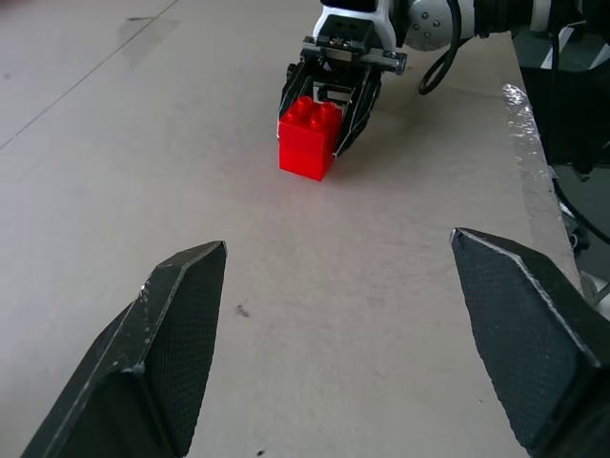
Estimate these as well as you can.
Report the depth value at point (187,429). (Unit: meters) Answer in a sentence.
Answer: Seen from the camera, point (187,429) lies at a depth of 0.072 meters.
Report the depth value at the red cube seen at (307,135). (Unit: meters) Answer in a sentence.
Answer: Seen from the camera, the red cube seen at (307,135) lies at a depth of 0.233 meters.
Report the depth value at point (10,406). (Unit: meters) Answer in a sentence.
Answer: Seen from the camera, point (10,406) lies at a depth of 0.161 meters.
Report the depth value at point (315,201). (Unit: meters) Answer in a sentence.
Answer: Seen from the camera, point (315,201) lies at a depth of 0.244 meters.
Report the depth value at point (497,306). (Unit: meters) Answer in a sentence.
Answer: Seen from the camera, point (497,306) lies at a depth of 0.080 meters.
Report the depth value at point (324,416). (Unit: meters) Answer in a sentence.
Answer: Seen from the camera, point (324,416) lies at a depth of 0.161 meters.
